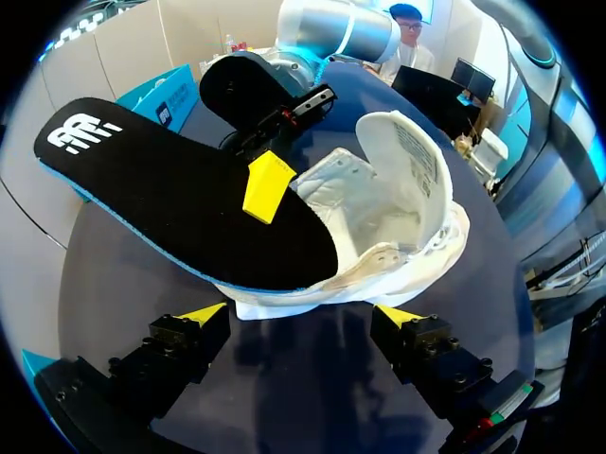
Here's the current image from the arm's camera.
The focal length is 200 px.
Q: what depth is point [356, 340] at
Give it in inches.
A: 6.9 inches.
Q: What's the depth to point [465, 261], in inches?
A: Somewhere near 8.3 inches.
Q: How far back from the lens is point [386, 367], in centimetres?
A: That's 15.9 centimetres.
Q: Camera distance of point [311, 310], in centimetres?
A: 19.2 centimetres, roughly.
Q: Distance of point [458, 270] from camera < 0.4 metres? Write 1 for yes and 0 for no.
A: 1
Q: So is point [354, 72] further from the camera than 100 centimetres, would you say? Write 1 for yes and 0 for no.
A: 0
